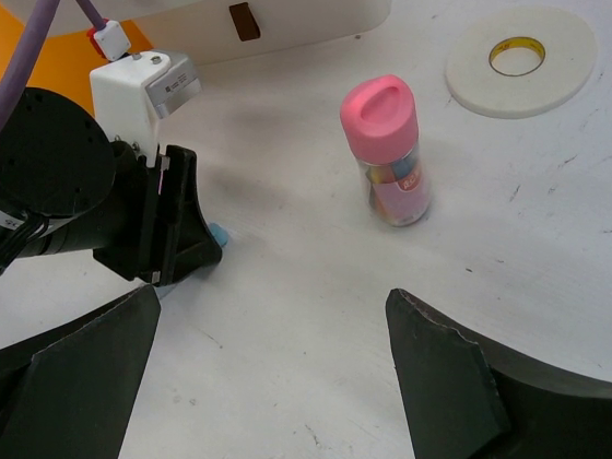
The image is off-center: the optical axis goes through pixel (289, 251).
1. camera frame is x right, y down, z forward. where is the white tape roll, in centimetres?
21.6, -17.3, 34.2
2. Estimate where the pink-capped bottle is relative to the camera in 3D, returning x, y, z in centimetres with axes x right, y down, z forward.
4.8, -7.5, 23.3
